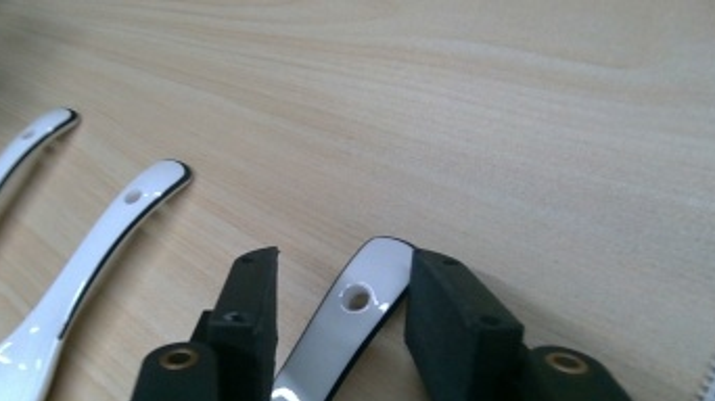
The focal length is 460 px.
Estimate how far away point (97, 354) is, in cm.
14.7
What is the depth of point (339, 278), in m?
0.116
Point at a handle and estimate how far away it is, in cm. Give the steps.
Position in the image: (364, 293)
Edge pixels: (290, 355), (337, 384)
Apparent size = √((337 - 290)² + (384 - 355)²) = 55 px
True size ≈ 1.3 cm
Distance = focal length · true size / apparent size = 460 · 1.3 / 55 = 10.9 cm
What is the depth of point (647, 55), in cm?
11.2
